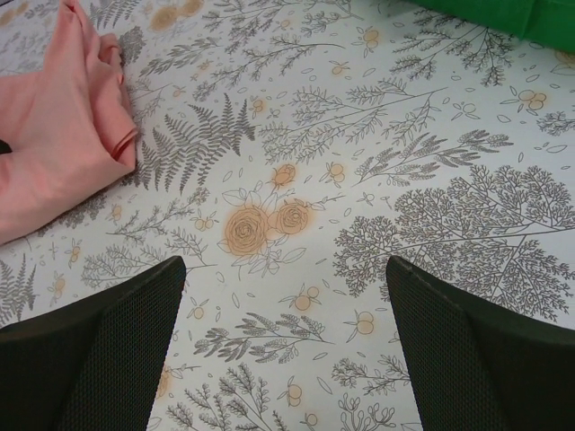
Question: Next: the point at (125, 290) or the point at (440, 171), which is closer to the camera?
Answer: the point at (125, 290)

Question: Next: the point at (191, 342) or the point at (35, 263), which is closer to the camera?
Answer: the point at (191, 342)

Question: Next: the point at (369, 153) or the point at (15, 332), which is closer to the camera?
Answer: the point at (15, 332)

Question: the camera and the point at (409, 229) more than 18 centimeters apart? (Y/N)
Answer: Y

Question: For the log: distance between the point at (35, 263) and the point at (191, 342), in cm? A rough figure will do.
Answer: 22 centimeters

